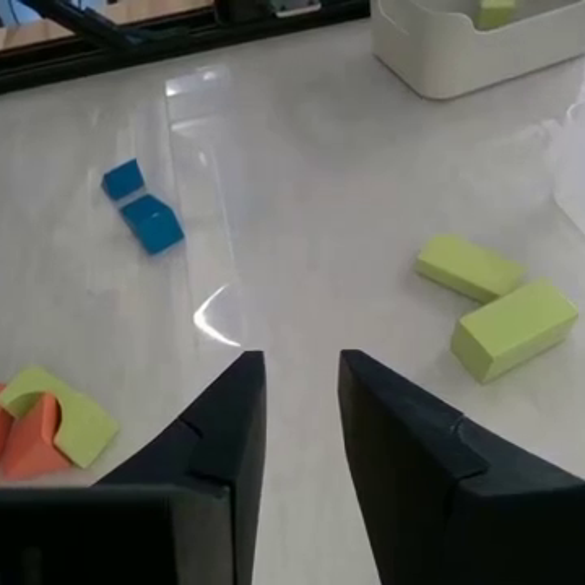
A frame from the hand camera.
Is the small blue cube block at pixel x=148, y=216 small enough across to fit a 1.7 centimetres opening? Return JSON.
Answer:
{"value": false}
what is distance of the small blue cube block at pixel x=148, y=216 to the camera
(Unit: centimetres) A rough figure will do. Return JSON.
Answer:
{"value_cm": 40}
